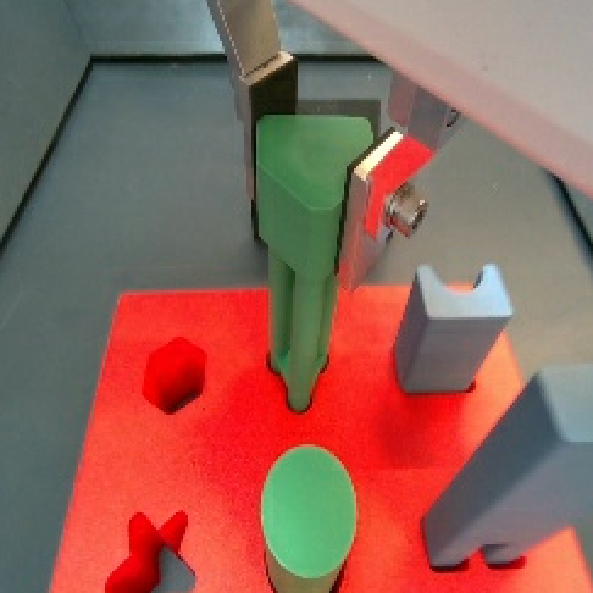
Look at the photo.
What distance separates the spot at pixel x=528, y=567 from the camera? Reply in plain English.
From where the picture was taken, the spot at pixel x=528, y=567 is about 16.9 centimetres away.

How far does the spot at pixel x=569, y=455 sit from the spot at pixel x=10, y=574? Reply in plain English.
From the spot at pixel x=10, y=574 to the spot at pixel x=569, y=455 it is 25.9 centimetres.

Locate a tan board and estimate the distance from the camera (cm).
This photo doesn't show any tan board.

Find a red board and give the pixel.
x=213, y=460

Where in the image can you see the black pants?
I can't see the black pants here.

